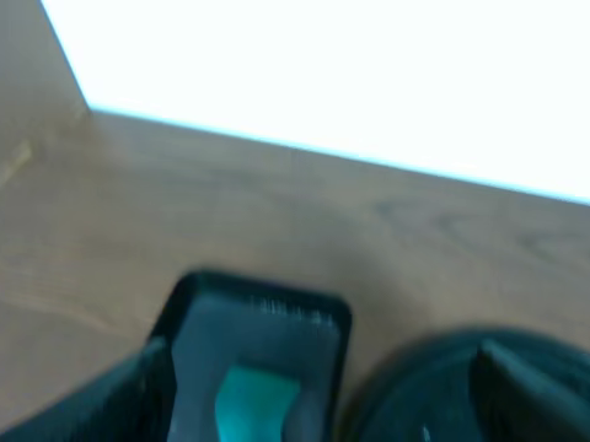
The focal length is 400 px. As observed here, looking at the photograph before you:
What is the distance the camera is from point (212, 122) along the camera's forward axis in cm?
63.6

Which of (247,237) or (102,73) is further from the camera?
(102,73)

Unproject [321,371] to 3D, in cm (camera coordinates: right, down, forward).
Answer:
(2.7, 15.1, 40.0)

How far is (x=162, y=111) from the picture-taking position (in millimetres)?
652

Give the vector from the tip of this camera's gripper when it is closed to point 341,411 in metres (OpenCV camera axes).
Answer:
(0.038, 0.148, 0.280)

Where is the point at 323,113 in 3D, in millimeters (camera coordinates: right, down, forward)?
(42, -153, 566)

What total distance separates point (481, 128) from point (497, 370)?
51.5 cm

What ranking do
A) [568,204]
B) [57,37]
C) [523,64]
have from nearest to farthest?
[523,64] < [568,204] < [57,37]

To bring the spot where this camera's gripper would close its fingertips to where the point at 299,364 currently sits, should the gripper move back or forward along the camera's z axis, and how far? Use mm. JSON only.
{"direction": "forward", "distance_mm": 310}

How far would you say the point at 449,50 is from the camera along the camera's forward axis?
0.46 meters

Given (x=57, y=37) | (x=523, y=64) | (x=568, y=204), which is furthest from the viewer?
(x=57, y=37)

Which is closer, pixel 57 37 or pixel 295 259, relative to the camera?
pixel 295 259

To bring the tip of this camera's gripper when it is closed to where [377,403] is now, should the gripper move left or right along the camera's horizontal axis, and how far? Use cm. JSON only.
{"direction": "right", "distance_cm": 7.3}

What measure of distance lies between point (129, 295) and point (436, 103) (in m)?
0.44

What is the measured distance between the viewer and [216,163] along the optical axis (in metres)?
0.61

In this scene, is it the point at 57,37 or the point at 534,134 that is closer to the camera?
the point at 534,134

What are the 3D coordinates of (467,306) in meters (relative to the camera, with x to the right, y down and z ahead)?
(0.199, 0.098, 0.446)

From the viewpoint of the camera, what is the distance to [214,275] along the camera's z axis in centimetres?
45.0

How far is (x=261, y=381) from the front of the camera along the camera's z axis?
36.5 cm

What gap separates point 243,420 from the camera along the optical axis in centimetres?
34.5

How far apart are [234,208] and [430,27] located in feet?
1.08

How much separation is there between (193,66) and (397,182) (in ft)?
1.09

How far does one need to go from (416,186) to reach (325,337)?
0.27m

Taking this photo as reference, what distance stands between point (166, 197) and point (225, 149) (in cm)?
12.4

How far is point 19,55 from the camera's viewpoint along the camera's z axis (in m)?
0.56

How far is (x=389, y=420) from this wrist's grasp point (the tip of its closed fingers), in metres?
0.32

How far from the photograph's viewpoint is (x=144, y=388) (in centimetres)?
8.4
